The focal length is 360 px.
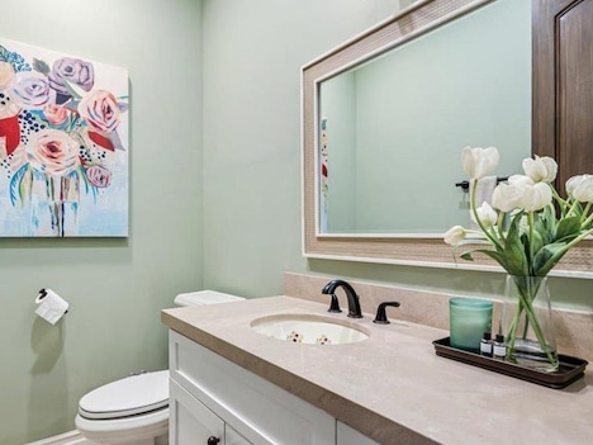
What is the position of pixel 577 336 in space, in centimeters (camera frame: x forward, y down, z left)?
(78, 24, -58)

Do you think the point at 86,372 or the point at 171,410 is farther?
the point at 86,372

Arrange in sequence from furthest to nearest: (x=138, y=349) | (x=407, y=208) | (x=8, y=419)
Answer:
(x=138, y=349) > (x=8, y=419) > (x=407, y=208)

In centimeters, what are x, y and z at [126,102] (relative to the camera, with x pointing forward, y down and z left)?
(190, -63, 90)

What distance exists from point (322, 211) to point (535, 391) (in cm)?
92

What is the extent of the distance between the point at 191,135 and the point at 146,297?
98 cm

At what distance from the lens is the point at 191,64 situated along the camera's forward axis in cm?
219

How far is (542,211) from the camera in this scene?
2.58ft

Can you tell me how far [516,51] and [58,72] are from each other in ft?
6.11

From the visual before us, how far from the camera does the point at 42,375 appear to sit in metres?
1.63

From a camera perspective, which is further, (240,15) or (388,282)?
(240,15)

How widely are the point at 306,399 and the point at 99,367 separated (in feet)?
5.28

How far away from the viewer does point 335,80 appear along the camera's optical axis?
1.40 m

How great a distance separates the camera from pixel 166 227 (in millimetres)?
2045

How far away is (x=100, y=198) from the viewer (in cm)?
179

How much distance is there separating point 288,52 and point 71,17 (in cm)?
112

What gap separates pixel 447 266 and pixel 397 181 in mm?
329

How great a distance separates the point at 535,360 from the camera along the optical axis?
0.69 metres

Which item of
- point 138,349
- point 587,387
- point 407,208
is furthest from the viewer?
point 138,349

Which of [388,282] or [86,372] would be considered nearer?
[388,282]

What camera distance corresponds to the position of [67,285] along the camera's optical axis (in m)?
1.71

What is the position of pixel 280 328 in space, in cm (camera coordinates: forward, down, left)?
(118, 35, 6)

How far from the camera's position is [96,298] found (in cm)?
180
